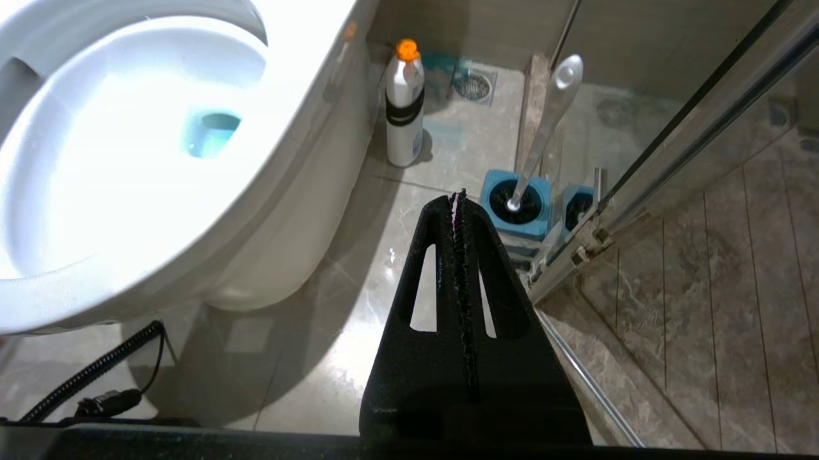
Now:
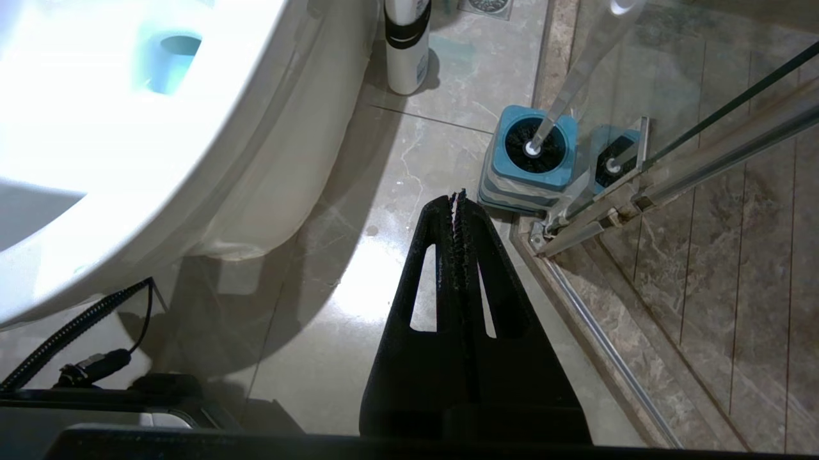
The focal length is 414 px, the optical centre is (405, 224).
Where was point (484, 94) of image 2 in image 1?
[471, 166]
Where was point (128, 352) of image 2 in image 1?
[139, 393]
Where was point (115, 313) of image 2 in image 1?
[126, 363]
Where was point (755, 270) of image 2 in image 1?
[728, 318]
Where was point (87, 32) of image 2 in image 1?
[145, 110]
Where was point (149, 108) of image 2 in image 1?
[187, 170]
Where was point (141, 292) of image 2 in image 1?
[152, 342]
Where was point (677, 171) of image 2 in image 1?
[621, 204]
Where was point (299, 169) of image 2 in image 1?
[309, 226]
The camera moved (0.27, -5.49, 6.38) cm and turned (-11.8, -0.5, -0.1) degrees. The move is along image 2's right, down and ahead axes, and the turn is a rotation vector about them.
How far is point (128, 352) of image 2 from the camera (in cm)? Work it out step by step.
Match in image 1: (139, 393)
Lens distortion: small
With the camera's turn undone = (139, 393) rotated by (11.8, 0.5, 0.1) degrees = (159, 299)
Parallax in y = 299 - 352 = -53 px
Pixels from centre = 299 - 224 = 75 px
Depth = (focal length * move down - pixels from centre * move ahead) / parallax = (414 * (-5.49) - 75 * 6.38) / (-53) = (-2272.86 - 478.5) / (-53) = -2751.36 / (-53) = 51.9 cm
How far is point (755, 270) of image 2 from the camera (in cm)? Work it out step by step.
Match in image 1: (728, 318)
Lens distortion: too large to triangulate
Estimated depth: about 63.8 cm
